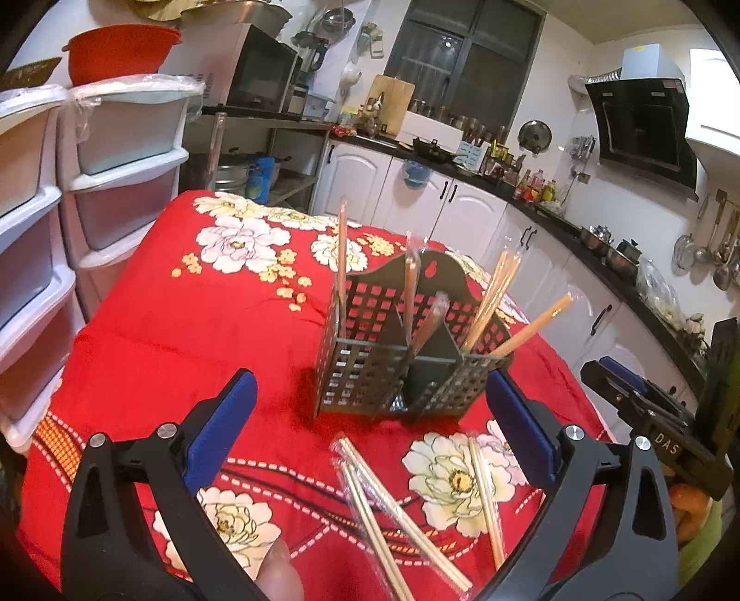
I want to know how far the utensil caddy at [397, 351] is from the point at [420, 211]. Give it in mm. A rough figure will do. 1698
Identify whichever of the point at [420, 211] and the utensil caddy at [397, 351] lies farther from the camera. point at [420, 211]
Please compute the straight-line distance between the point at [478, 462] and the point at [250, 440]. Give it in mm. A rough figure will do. 235
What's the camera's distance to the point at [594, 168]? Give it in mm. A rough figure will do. 1425
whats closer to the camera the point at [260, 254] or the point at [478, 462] point at [478, 462]
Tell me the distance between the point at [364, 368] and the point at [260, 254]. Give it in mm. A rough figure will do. 301
